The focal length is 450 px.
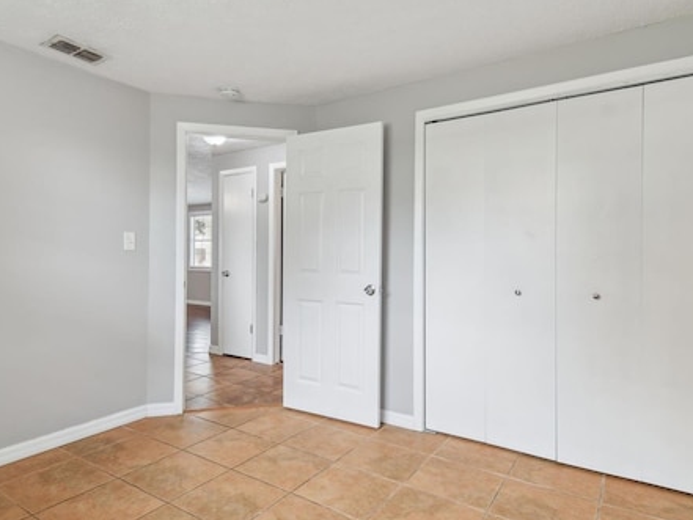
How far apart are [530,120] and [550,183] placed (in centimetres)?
39

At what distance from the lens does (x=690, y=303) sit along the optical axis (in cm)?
233

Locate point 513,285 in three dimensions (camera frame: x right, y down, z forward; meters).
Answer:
(0.96, 0.15, 2.74)

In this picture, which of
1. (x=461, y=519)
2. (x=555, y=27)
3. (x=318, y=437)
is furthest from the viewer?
(x=318, y=437)

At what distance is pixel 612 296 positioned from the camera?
2.49 metres

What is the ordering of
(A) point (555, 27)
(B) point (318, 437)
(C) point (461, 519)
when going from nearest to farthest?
1. (C) point (461, 519)
2. (A) point (555, 27)
3. (B) point (318, 437)

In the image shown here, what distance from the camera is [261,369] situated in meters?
4.59

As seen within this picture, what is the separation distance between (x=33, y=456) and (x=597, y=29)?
383cm

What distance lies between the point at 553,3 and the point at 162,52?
6.64 feet

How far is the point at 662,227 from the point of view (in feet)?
7.80

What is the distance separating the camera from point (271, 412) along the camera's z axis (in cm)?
333

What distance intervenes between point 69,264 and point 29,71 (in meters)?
1.13

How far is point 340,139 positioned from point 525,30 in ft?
4.19

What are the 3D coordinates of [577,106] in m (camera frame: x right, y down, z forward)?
(1.23, -0.83, 2.58)

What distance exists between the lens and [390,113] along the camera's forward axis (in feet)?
10.5

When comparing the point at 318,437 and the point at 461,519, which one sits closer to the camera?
the point at 461,519

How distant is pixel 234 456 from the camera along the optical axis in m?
2.57

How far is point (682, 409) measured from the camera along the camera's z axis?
2346 millimetres

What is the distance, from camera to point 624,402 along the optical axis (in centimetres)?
246

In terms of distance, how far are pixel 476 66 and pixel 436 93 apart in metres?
0.28

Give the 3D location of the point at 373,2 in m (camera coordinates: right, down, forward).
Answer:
(0.11, -1.18, 2.11)

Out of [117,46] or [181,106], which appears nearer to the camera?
[117,46]
